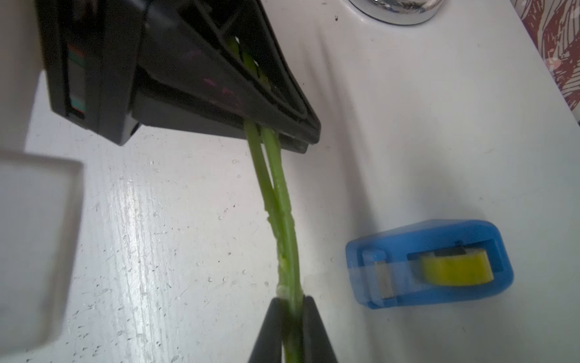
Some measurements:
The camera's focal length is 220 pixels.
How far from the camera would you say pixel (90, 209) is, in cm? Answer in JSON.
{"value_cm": 19.6}
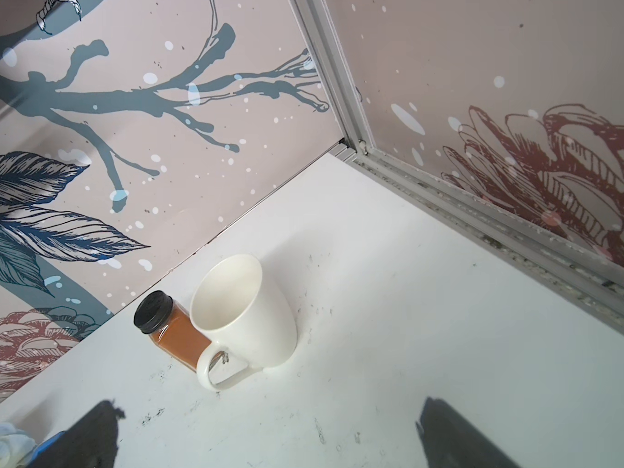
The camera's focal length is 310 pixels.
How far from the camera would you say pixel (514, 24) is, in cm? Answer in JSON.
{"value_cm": 25.3}
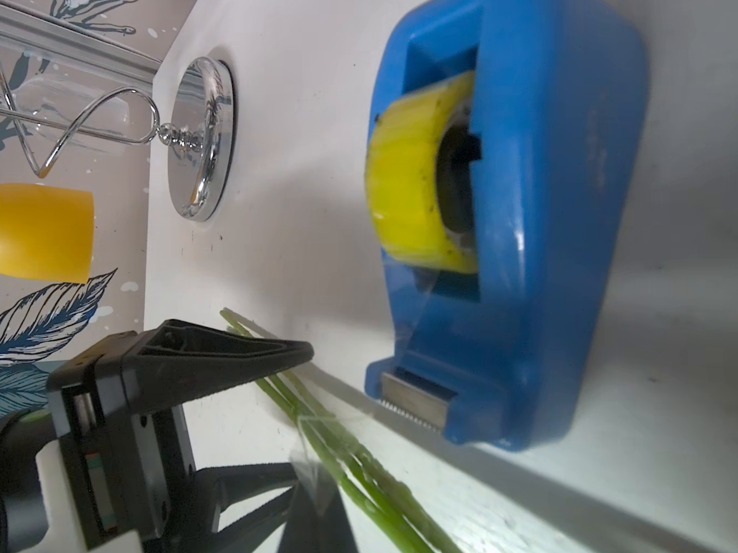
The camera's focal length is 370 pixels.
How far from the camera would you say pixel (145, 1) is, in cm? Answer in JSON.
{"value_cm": 46.1}
